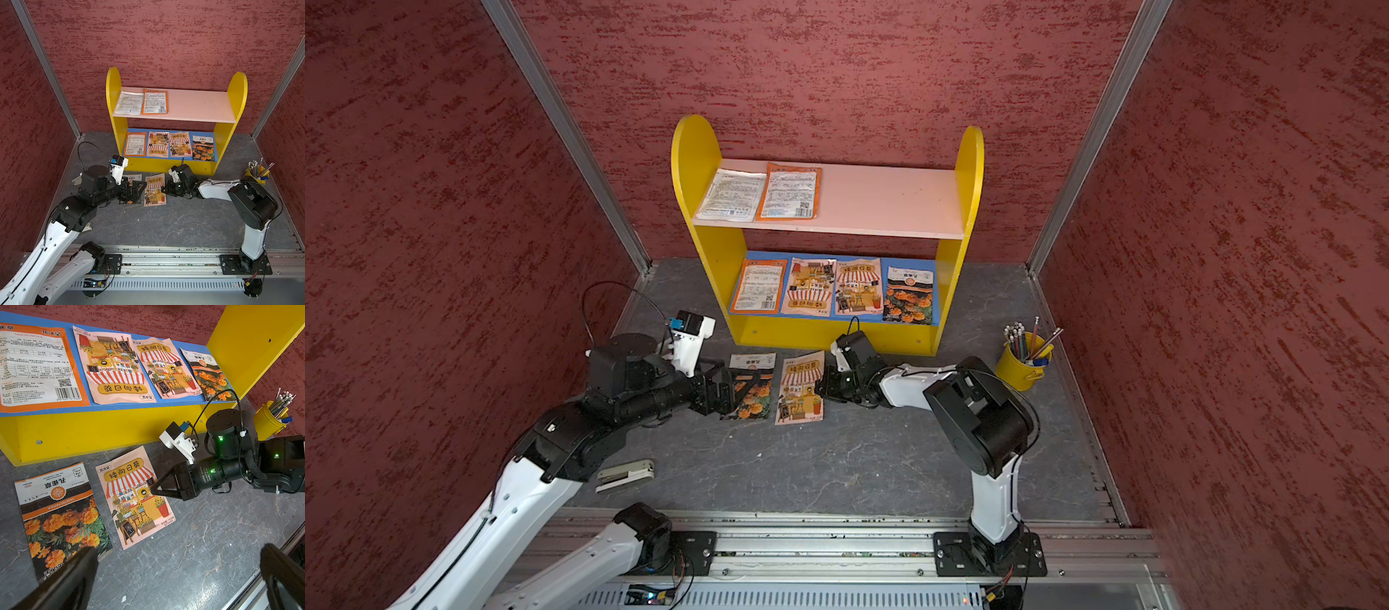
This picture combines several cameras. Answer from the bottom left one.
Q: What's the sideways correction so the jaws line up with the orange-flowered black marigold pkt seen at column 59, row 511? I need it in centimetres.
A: 21.5 cm to the left, approximately.
